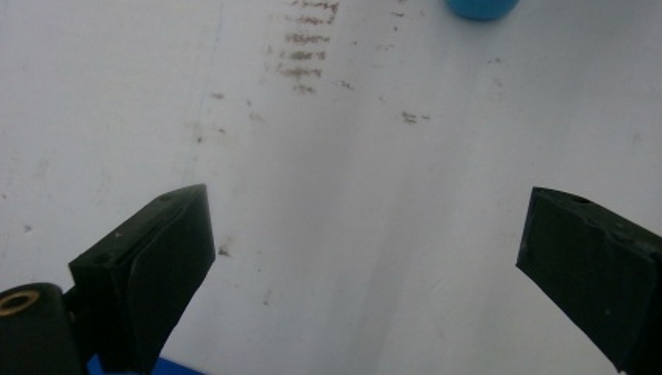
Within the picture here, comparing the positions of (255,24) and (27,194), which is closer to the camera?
(255,24)

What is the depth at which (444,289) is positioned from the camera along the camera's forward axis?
0.19 metres

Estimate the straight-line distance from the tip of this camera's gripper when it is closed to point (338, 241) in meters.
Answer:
0.10

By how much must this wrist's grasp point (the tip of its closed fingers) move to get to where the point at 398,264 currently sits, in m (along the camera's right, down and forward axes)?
(0.030, 0.039, 0.085)

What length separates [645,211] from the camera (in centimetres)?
17.9

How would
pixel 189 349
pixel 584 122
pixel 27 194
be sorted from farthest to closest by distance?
pixel 27 194 → pixel 189 349 → pixel 584 122

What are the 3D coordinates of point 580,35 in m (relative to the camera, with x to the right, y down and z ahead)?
(0.141, -0.085, 0.188)

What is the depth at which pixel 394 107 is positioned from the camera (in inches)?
8.00

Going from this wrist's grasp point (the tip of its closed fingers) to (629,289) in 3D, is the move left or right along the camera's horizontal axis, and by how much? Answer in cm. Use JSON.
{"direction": "right", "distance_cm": 4.2}

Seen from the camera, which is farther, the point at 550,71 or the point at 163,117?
the point at 163,117

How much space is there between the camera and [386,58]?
0.21m

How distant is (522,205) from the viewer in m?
0.19

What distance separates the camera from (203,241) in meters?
0.09

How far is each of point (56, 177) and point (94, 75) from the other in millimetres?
78

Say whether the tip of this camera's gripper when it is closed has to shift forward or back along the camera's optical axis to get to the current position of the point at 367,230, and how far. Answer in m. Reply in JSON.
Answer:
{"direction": "forward", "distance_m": 0.089}

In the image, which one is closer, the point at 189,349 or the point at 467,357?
the point at 467,357

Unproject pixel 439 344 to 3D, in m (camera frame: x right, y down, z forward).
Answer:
(0.063, 0.090, 0.192)

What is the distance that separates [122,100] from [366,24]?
0.17 m

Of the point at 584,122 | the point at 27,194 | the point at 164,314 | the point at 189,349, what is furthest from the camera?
the point at 27,194

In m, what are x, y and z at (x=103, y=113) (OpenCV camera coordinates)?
(-0.160, -0.052, 0.237)

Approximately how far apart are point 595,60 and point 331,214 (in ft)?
0.56

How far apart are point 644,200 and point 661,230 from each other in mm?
17

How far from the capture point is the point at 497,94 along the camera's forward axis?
0.19 m

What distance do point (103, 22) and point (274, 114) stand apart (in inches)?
5.86

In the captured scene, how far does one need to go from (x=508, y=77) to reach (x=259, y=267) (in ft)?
0.61

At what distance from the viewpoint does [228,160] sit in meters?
0.22

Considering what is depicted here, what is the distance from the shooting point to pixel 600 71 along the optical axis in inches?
7.31
